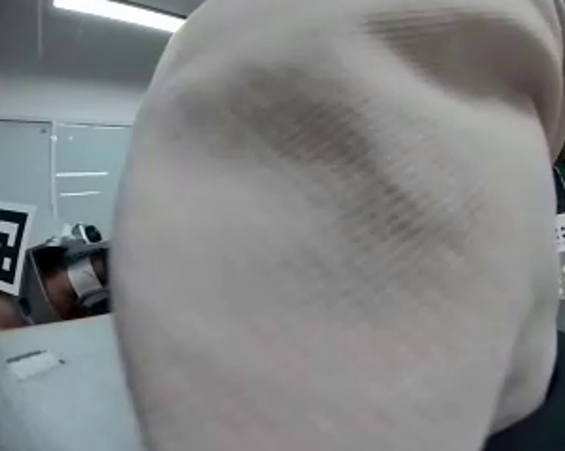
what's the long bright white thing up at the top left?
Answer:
it's a ceiling light.
distance camera the cloth seen at (347,251)
(Unit: mm) A rough figure will do.
Answer:
about 67 millimeters
Q: distance between the cloth seen at (347,251) and the spot at (298,262) (mm)? A rough figure will do.
Answer:
about 12 millimeters
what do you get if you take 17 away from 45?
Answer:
45 minus 17 is 28.
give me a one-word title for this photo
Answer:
fabric
So how far away from us is the spot at (228,234) in this picture (mm)? A rough figure will do.
Answer:
about 74 millimeters
Report the point-to-point distance between the spot at (148,19) and the spot at (103,137). (Unit: mm) A rough figure will do.
Answer:
about 3935 millimeters
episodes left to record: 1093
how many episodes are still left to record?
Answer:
1093 episodes
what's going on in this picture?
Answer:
a big piece of pale beige fabric blocks most of the view, with a light tabletop, some dark equipment and a whitish wall behind it.
